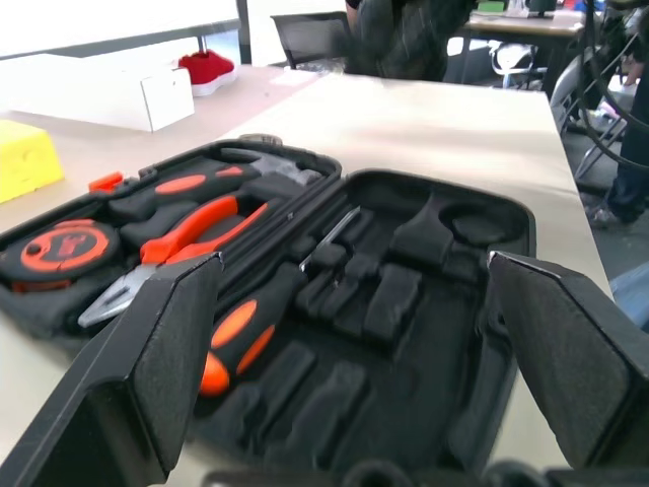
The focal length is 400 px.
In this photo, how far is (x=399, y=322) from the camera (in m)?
0.199

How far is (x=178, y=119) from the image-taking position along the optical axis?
1.746 ft

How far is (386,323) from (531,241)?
0.368 feet

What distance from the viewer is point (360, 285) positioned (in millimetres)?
224

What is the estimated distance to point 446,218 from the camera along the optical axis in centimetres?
28.8

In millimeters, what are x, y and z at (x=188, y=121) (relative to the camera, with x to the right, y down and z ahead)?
(-181, -165, 534)

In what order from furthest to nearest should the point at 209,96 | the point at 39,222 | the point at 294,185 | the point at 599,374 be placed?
the point at 209,96, the point at 294,185, the point at 39,222, the point at 599,374

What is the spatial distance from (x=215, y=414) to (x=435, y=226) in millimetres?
181

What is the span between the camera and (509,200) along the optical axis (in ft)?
0.931

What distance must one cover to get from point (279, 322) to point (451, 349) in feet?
0.284

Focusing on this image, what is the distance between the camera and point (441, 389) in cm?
17.6

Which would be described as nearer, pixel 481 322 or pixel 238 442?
pixel 238 442

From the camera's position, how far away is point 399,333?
200mm

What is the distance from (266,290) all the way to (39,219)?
0.545ft

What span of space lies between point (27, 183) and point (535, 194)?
0.457 meters

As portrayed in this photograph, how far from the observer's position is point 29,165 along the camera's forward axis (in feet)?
1.170

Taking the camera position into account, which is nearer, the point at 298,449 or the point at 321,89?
the point at 298,449

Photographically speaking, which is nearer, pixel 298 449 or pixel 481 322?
pixel 298 449

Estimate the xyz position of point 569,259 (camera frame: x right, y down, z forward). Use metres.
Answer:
(0.169, 0.010, 0.273)

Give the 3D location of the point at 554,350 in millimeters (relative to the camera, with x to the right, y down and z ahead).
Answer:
(44, 20, 75)

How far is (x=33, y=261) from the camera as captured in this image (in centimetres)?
22.4

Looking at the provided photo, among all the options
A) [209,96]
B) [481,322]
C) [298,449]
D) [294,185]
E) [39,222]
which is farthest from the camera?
[209,96]

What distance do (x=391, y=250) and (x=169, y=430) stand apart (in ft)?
0.664
